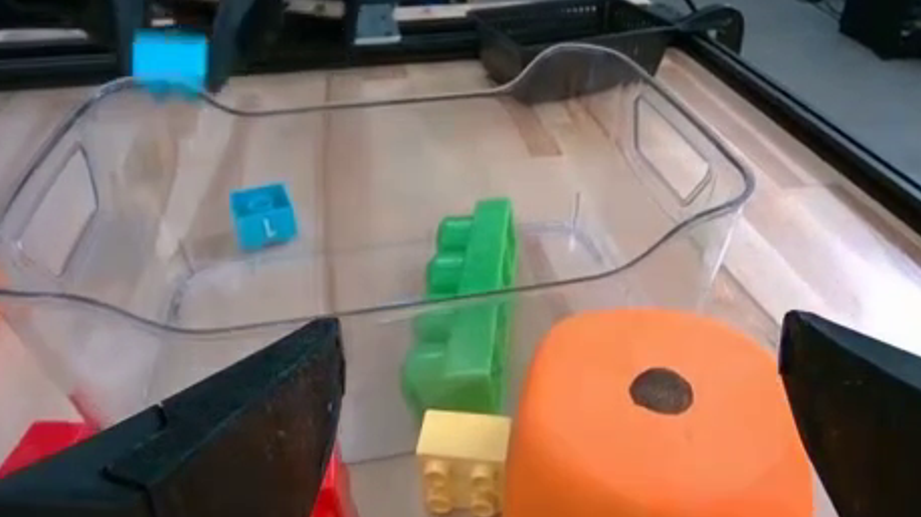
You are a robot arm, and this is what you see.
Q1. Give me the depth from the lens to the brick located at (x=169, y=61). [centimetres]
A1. 31.4 centimetres

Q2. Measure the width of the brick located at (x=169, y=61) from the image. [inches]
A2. 1.4 inches

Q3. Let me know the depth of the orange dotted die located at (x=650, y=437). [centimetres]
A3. 17.2 centimetres

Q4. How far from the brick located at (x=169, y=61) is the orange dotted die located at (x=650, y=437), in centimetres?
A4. 28.3 centimetres

